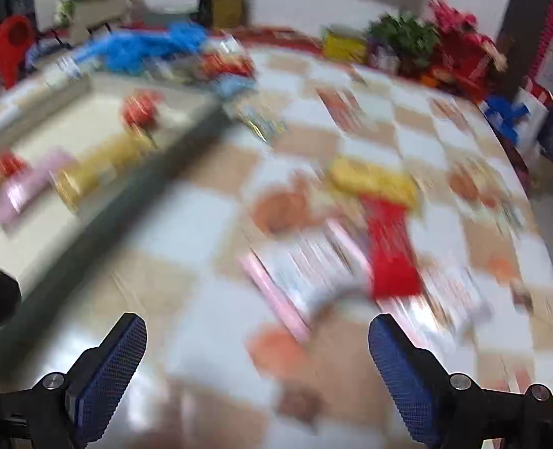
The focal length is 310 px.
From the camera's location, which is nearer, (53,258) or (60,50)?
(53,258)

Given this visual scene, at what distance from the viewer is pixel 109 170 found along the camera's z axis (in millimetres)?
210

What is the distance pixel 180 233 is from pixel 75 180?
9.3 centimetres

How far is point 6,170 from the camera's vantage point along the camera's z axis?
187 millimetres

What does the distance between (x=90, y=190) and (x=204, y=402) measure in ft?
0.54

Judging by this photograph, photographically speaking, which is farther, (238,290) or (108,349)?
(238,290)

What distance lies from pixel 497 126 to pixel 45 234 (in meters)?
1.36

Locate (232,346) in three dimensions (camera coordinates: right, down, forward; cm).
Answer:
(-2.3, 6.5, 15.7)

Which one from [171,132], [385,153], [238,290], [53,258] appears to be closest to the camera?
[53,258]

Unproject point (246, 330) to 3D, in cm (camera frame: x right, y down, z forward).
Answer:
(-1.6, 5.8, 16.4)

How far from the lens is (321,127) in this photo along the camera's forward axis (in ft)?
1.01

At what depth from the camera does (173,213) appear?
21.2 cm

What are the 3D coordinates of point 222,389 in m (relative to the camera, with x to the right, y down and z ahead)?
(-0.026, 0.083, 0.141)

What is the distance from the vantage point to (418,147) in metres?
0.32

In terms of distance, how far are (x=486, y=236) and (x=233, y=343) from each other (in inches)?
9.33

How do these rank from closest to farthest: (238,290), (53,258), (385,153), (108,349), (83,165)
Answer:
(108,349) → (53,258) → (238,290) → (83,165) → (385,153)

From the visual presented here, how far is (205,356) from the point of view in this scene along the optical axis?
0.496 feet

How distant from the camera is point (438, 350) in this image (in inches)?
6.14

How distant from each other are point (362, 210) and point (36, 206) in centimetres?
25.9

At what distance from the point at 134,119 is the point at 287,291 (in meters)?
0.20

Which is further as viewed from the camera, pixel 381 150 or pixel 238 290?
pixel 381 150

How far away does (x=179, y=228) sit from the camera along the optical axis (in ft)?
0.67

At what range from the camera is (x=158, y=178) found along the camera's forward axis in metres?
0.21
